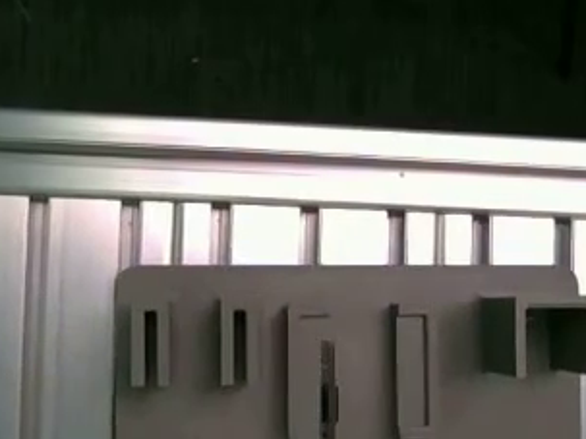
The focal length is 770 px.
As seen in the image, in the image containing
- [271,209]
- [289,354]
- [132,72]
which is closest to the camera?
[289,354]

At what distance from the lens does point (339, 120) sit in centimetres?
114.5

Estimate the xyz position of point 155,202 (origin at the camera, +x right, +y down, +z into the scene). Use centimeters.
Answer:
(-6.0, -0.7, 33.6)

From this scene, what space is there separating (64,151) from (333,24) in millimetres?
879

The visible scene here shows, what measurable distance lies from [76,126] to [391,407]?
0.18 meters

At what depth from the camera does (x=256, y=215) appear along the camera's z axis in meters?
0.34

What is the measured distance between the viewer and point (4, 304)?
32.3 cm

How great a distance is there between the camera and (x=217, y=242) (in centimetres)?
33.7

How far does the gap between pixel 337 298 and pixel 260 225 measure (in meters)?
0.05

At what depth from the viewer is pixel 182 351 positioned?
12.73 inches

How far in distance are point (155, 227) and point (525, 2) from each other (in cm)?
101.2

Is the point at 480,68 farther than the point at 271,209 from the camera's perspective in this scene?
Yes

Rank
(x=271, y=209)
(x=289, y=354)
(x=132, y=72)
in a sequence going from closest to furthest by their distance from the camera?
(x=289, y=354), (x=271, y=209), (x=132, y=72)

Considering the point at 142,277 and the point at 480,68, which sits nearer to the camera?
the point at 142,277

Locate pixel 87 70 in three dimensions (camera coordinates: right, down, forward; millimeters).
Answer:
(-294, -212, 1112)

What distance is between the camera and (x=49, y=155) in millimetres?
332

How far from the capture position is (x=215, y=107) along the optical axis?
1127 mm

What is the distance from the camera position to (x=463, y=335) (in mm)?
337

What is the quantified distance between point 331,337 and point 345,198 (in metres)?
0.06

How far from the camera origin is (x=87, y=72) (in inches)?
43.76

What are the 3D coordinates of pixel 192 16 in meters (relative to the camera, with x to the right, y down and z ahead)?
(-0.146, -0.293, 1.135)

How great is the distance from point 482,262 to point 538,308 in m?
0.03
